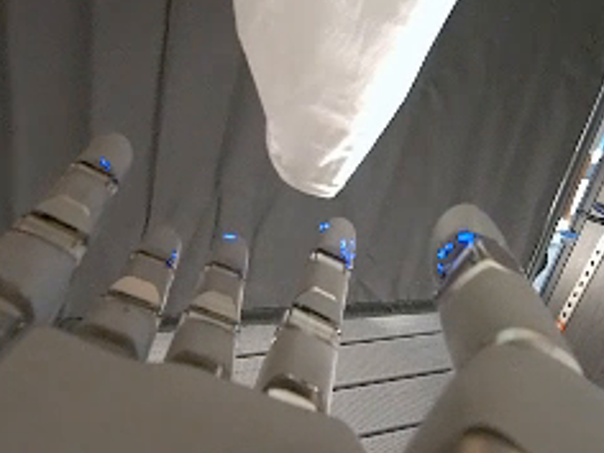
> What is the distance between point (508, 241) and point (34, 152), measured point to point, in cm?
Approximately 82.0 cm.
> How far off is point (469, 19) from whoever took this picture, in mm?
Approximately 825 mm.
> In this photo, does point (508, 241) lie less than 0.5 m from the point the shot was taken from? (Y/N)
N.
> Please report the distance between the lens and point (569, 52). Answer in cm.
Approximately 93.9 cm.
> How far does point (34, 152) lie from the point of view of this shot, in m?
Approximately 0.652 m.
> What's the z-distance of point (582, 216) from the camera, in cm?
Approximately 225.0 cm.
